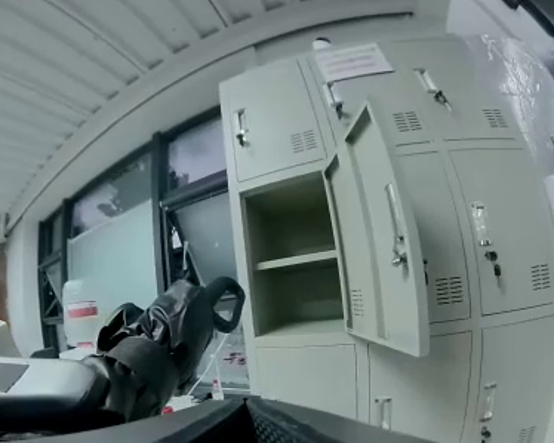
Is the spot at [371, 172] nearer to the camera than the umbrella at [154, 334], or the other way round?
the umbrella at [154, 334]
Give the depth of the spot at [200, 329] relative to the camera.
around 0.163 m
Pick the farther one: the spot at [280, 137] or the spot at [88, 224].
the spot at [88, 224]
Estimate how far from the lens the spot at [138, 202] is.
around 1.834 m
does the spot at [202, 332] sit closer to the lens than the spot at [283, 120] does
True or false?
true
